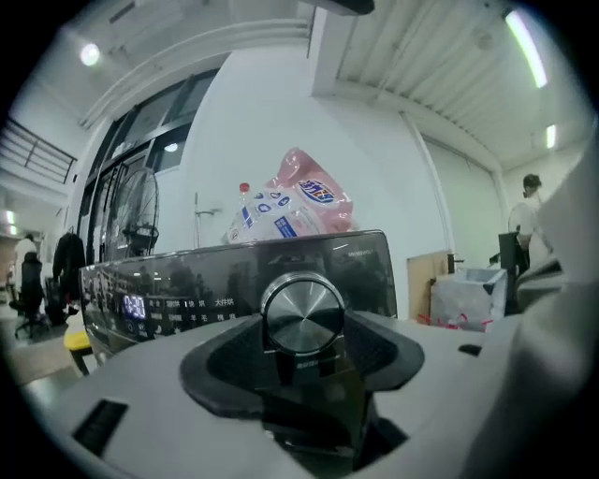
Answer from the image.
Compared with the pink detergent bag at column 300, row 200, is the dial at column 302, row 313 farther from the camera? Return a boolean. false
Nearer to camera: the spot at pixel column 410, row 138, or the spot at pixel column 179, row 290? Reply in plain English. The spot at pixel column 179, row 290 sits closer.
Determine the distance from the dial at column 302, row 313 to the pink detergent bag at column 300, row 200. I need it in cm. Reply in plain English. Close to 18.0 cm.
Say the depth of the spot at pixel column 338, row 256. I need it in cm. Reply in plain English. It's about 12.1 cm away.
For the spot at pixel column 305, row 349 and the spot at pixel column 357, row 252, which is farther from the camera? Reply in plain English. The spot at pixel column 357, row 252 is the farther one.
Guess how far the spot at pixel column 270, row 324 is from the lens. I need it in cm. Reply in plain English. Around 8.5 cm.
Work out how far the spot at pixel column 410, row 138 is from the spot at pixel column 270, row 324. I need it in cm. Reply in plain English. roughly 197.6 cm
